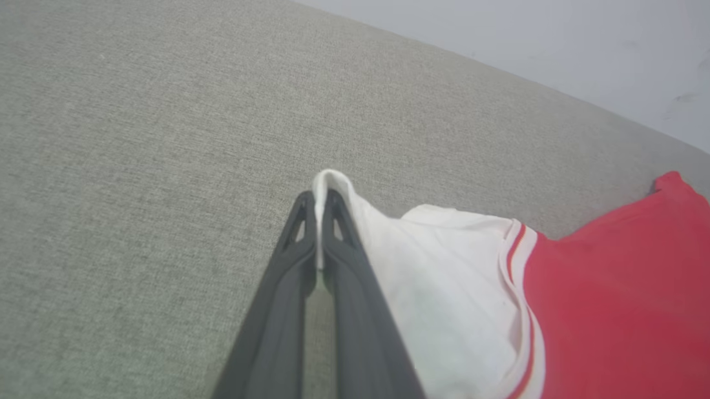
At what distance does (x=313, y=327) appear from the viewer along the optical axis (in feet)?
0.479

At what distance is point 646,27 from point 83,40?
850 millimetres

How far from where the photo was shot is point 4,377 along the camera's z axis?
0.102 metres

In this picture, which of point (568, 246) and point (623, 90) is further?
point (623, 90)

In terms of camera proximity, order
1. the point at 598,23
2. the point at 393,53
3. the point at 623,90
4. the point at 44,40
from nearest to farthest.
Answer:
the point at 44,40
the point at 393,53
the point at 598,23
the point at 623,90

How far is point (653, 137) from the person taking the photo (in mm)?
443

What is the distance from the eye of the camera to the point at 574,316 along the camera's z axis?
19.4cm

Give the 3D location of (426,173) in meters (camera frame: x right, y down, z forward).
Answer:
(0.049, -0.018, 0.224)

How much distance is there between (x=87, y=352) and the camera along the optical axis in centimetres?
11.4

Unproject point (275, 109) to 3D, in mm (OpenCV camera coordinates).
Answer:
(-56, -64, 215)

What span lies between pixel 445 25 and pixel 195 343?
2.086ft

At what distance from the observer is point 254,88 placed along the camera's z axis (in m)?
0.222

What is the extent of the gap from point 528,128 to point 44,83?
1.276ft

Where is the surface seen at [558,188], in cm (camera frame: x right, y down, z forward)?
(16.5, -1.0, 26.5)

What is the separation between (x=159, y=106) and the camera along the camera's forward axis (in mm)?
184

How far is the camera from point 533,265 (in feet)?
0.668

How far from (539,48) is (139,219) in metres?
0.721

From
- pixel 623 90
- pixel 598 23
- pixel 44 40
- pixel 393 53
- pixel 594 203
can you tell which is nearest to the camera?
pixel 44 40

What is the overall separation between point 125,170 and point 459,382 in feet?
0.628

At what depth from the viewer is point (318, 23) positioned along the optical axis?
33.8 centimetres

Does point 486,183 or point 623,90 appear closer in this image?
point 486,183

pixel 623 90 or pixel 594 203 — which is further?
pixel 623 90

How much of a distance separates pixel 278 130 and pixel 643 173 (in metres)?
0.379
